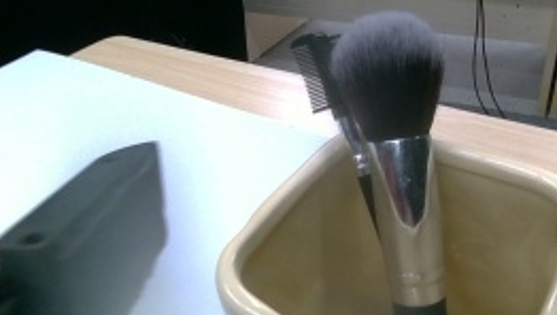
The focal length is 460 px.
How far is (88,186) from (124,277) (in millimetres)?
16

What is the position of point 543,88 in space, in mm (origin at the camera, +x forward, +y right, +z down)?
(1307, 795, -206)

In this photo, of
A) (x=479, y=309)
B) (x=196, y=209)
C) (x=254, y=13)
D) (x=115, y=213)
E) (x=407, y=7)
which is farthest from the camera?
(x=254, y=13)

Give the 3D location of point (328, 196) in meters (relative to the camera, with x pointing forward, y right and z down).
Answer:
(0.156, 0.017, 0.013)

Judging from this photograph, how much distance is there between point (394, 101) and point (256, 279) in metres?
0.064

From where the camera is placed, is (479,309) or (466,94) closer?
(479,309)

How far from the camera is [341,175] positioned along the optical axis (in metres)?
0.157

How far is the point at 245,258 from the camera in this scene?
0.126 metres

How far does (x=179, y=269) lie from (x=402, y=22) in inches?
7.70

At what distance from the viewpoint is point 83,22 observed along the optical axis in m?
1.166

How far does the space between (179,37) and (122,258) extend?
1432mm

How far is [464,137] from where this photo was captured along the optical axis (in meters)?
0.339

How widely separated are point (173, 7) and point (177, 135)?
1101 millimetres

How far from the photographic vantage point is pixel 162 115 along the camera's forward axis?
1.344 feet

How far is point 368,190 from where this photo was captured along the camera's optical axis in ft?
0.486

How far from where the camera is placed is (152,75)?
1.733ft

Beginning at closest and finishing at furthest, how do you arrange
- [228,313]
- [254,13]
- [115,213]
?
[115,213] → [228,313] → [254,13]

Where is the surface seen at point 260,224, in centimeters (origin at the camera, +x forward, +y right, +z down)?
(13.3, -0.5, 1.9)

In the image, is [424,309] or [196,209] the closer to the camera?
[424,309]

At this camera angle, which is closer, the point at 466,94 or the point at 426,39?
the point at 426,39

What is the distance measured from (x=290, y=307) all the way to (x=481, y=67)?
1409 millimetres

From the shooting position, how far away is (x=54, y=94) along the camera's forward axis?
47.8 cm

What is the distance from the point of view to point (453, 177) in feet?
0.482
